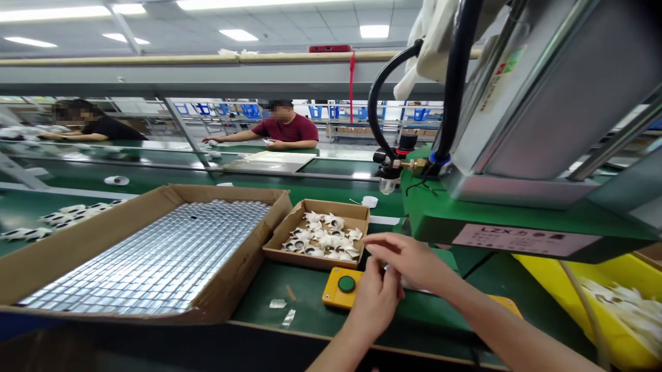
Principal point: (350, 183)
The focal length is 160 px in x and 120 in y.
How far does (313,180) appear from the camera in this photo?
1.368 m

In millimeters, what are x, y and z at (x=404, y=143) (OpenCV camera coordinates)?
(95, -93, 287)

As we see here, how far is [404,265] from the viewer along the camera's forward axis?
20.2 cm

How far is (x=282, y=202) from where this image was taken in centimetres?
44.5

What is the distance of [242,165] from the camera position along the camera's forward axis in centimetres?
89.3

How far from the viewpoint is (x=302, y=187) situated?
1.446 metres

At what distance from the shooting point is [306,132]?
1430 millimetres

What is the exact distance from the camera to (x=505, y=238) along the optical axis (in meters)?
0.106

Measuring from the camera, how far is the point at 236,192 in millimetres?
506

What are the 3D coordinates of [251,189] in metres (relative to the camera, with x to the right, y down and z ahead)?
(-0.298, 0.026, 0.497)

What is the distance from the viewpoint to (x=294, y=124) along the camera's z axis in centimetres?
143.4
